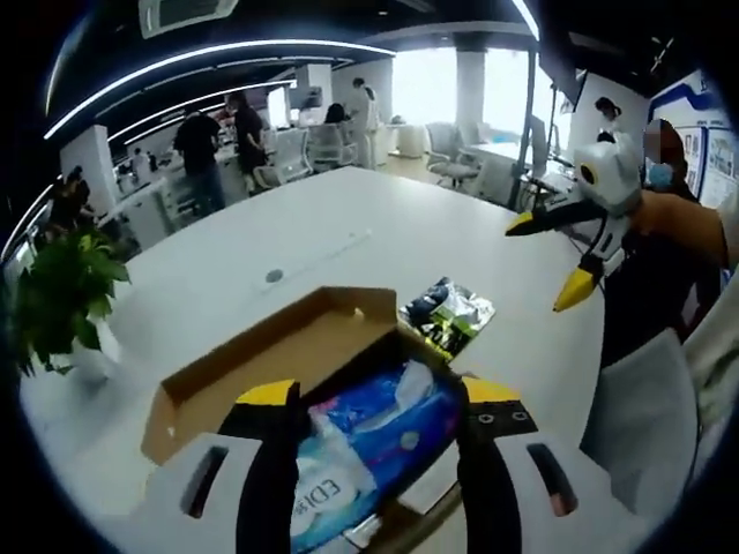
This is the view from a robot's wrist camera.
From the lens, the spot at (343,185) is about 91 cm away.
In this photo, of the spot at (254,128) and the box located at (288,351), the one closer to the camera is the box located at (288,351).
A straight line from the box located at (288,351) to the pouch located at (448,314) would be 25 cm long.
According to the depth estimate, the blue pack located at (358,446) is 16 cm from the camera.
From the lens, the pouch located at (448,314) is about 38 cm away.
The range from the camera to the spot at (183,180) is 194 cm.
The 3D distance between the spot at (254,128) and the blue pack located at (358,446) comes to 283 cm.
